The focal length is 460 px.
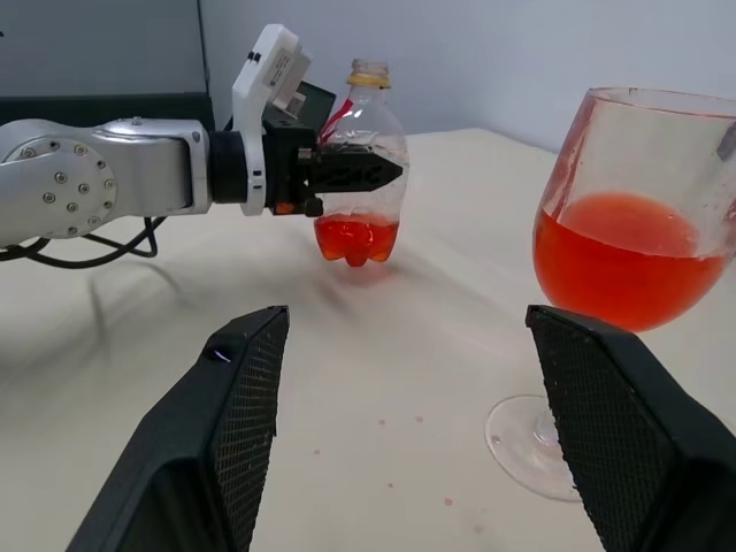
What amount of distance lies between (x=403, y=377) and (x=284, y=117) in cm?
19.2

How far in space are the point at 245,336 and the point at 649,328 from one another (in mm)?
175

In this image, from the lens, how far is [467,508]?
216mm

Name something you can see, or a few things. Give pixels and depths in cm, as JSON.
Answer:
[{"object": "upright bottle", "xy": [359, 236], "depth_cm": 37.3}]

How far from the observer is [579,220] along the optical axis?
173 millimetres

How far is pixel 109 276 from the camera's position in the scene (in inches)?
14.40

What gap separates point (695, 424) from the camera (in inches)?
2.41

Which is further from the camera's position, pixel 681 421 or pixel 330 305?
pixel 330 305

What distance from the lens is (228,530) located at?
65 mm

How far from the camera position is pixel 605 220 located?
16.6cm

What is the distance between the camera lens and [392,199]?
366 millimetres

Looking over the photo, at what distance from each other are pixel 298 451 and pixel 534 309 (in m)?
0.17

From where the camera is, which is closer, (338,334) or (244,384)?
(244,384)

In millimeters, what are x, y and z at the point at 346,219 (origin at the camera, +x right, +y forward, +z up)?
(-13, 363, 46)

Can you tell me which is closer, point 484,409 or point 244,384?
point 244,384

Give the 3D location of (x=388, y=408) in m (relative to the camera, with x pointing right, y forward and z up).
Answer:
(0.015, 0.266, -0.077)

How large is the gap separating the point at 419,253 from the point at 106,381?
0.913ft

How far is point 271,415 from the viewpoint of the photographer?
89 mm
